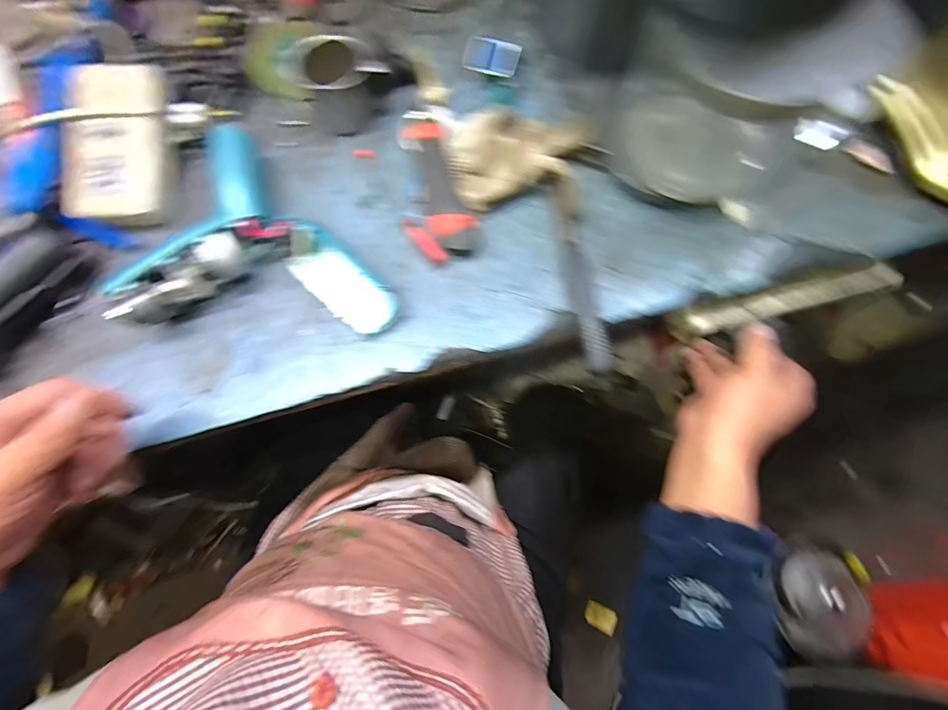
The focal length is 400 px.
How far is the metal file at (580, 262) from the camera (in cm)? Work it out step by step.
Edges: (555, 173), (600, 373)
True size across the view ≈ 18.9 cm
Size in pixels = √((600 − 555)² + (373 − 173)²) = 205 px
Distance from the camera = focal length × true size ÷ size in pixels = 400 × 18.9 ÷ 205 = 36.9 cm
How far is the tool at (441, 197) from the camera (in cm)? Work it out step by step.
Edges: (409, 119), (464, 255)
True size across the view ≈ 14.5 cm
Size in pixels = √((464 − 409)² + (255 − 119)²) = 147 px
Distance from the camera = focal length × true size ÷ size in pixels = 400 × 14.5 ÷ 147 = 39.5 cm
